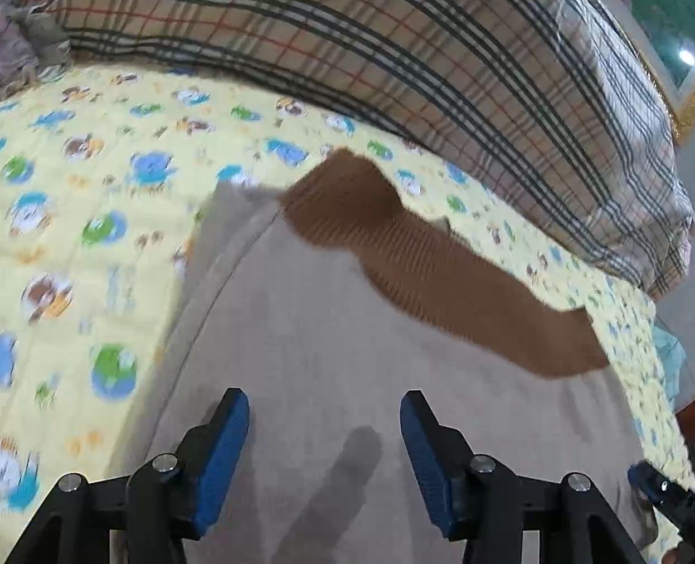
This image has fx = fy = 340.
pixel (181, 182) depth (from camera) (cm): 20.2
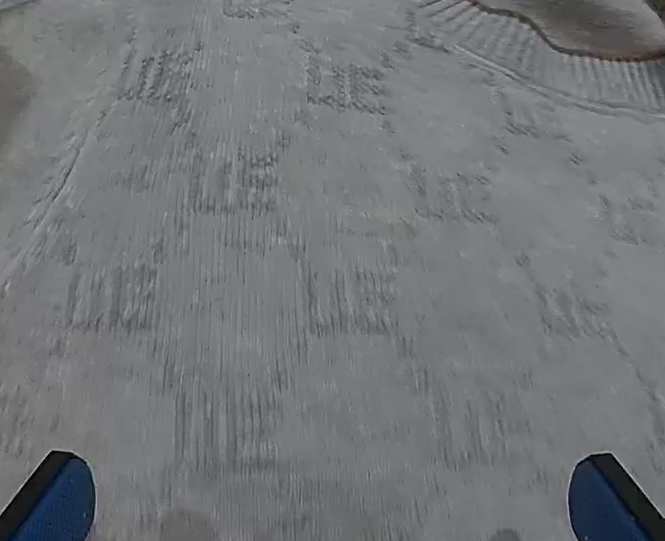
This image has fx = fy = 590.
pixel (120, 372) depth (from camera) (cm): 14.7
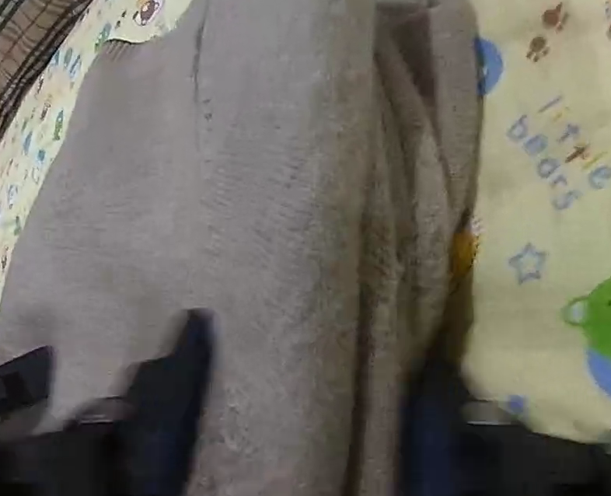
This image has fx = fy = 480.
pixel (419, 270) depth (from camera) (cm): 10.3
